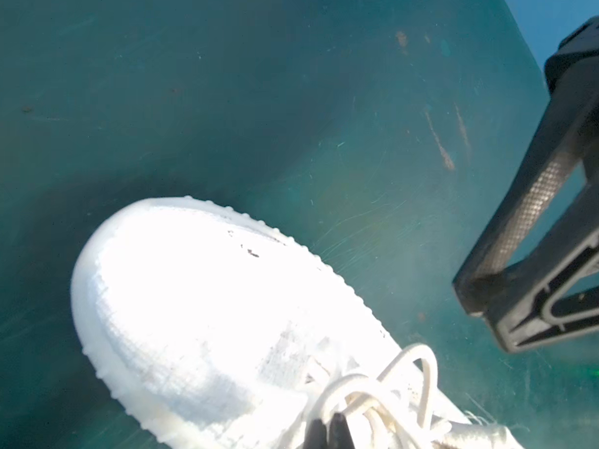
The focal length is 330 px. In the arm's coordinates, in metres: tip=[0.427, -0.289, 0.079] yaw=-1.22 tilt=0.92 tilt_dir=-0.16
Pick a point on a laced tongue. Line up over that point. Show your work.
Laced tongue: at (367, 395)
Where the gripper would land: (282, 413)
Error right in the picture ≈ 0.021 m
Error up in the picture ≈ 0.006 m
Picture right, in the arm's axes = (cos(yaw), sin(yaw)) = (cos(-1.22), sin(-1.22)) = (0.344, -0.939)
Picture up, in the arm's axes = (-sin(yaw), cos(yaw)) = (0.939, 0.344)
Move = error right × picture right + error up × picture up = 0.021 × (0.344, -0.939) + 0.006 × (0.939, 0.344) = (0.013, -0.018) m
New position = tip + move = (0.427, -0.289) + (0.013, -0.018) = (0.440, -0.307) m
Distance to move = √(0.013² + (-0.018)²) = 0.022 m
Lined up already (within 0.02 m)? 0.022 ≥ 0.02, so no
